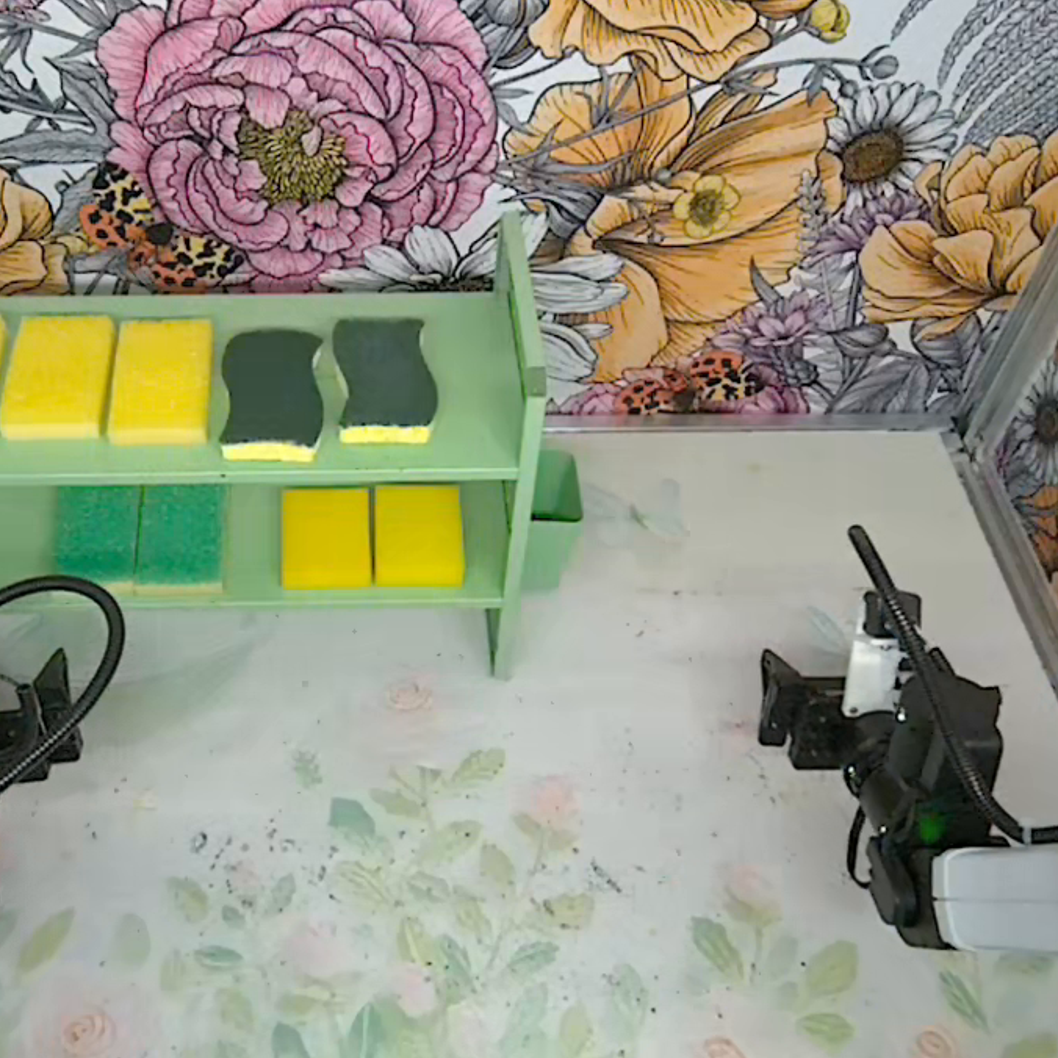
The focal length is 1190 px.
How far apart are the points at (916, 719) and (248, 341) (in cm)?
52.8
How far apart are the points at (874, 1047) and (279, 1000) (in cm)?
42.4
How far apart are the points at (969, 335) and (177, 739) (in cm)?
89.1
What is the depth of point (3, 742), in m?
0.823
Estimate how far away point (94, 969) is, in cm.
87.8
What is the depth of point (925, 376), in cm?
125.8
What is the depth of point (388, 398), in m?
0.848
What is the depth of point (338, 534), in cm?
95.8
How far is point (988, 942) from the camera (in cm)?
66.2
